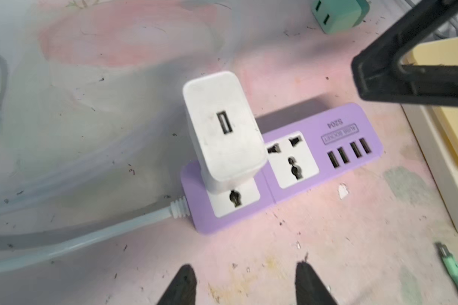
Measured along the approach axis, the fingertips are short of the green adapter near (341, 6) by 21.5 centimetres.
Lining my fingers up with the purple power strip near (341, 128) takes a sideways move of 7.9 centimetres right.
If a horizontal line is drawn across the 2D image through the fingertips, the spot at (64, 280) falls below it.
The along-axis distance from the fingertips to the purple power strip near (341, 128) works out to 12.0 centimetres.
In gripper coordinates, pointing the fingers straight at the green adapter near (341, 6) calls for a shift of 9.8 centimetres right and 7.3 centimetres up.
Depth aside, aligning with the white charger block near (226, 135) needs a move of 1.0 centimetres left and 2.3 centimetres up.
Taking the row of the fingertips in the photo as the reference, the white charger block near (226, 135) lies above it.
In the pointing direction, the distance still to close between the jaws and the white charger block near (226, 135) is 5.3 centimetres.
